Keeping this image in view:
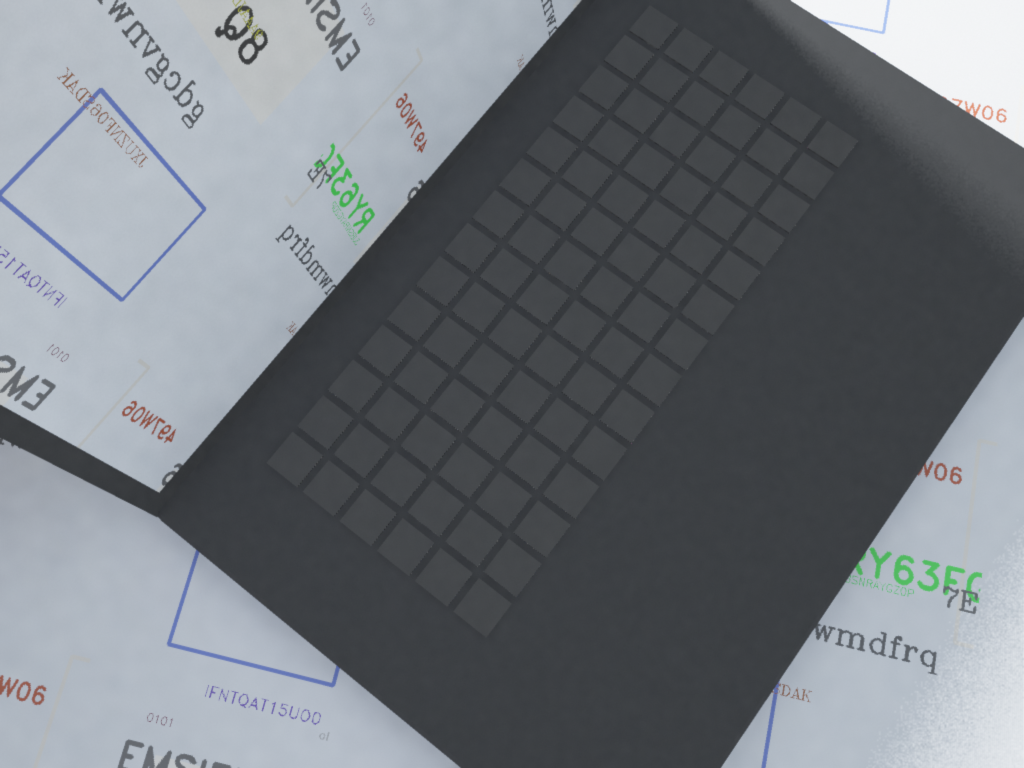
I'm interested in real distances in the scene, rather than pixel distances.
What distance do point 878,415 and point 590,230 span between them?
140mm

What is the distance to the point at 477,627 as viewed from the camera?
0.381 m

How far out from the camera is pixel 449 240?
0.422 meters

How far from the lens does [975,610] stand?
0.395m

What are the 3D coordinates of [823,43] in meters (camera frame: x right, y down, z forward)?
(0.139, -0.152, 0.445)

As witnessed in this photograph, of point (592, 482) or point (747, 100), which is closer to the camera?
point (592, 482)

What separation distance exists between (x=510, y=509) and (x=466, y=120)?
0.164 meters

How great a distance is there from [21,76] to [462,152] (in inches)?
8.18

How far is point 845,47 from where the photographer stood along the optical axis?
0.444m

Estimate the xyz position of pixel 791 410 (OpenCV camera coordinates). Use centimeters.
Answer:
(11.3, 1.1, 40.3)

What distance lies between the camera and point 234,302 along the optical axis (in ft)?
1.189

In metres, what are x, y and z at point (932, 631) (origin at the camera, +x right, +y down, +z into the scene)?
(0.166, 0.098, 0.393)

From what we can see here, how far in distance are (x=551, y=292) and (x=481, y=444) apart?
70 mm

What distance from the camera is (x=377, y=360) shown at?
0.408 meters

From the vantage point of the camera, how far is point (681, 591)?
0.385 metres

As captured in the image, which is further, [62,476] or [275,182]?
[62,476]

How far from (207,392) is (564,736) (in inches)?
7.34

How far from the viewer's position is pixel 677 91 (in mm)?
438

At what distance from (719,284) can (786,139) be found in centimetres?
7.5

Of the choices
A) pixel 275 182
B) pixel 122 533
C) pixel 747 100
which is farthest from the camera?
pixel 747 100

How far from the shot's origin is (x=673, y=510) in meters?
0.393

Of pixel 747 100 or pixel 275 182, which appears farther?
pixel 747 100

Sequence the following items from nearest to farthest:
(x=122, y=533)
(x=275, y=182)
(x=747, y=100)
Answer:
(x=275, y=182) → (x=122, y=533) → (x=747, y=100)
